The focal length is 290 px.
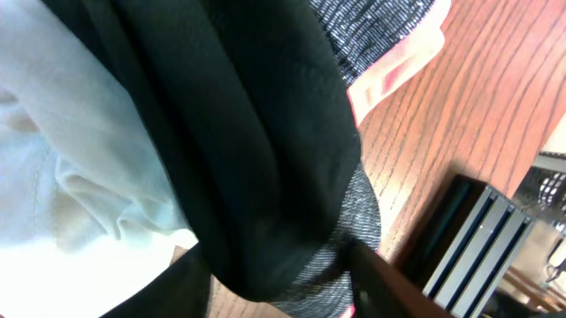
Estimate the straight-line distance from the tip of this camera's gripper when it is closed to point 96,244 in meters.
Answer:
0.07

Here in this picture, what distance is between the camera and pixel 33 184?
0.10 metres

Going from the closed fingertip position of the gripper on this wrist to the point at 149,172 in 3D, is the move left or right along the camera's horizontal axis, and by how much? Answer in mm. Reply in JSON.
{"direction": "left", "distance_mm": 38}

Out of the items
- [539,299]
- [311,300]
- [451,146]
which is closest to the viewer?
[311,300]

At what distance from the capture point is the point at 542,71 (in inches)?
7.01

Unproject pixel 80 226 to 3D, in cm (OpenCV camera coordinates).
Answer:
(-7.4, 2.6, 10.6)

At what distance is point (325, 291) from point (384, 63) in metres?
0.09

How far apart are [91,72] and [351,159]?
74 mm

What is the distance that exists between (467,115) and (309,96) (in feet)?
0.45

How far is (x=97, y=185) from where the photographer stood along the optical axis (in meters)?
0.09

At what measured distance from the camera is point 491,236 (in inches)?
6.67

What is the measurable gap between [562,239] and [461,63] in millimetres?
1843

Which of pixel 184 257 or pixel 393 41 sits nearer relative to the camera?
pixel 184 257

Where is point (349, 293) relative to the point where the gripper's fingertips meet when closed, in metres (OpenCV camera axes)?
(0.024, 0.012, 0.002)

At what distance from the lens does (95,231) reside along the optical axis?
0.11 metres

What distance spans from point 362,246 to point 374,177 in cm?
7.6

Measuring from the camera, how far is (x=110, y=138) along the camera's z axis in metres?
0.08

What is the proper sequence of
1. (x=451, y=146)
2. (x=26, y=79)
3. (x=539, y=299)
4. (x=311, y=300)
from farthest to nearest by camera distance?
(x=539, y=299)
(x=451, y=146)
(x=311, y=300)
(x=26, y=79)

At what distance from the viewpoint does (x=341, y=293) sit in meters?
0.10

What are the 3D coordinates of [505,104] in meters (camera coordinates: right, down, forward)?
(0.138, -0.033, 0.175)

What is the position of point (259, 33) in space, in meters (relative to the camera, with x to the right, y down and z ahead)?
(-0.005, -0.031, 0.072)

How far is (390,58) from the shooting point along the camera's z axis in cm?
10.9

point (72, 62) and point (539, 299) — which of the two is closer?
point (72, 62)

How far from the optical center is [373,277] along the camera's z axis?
7.1cm

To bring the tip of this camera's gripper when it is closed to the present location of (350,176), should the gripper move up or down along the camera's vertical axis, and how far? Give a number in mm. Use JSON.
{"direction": "up", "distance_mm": 29}

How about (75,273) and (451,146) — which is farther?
(451,146)
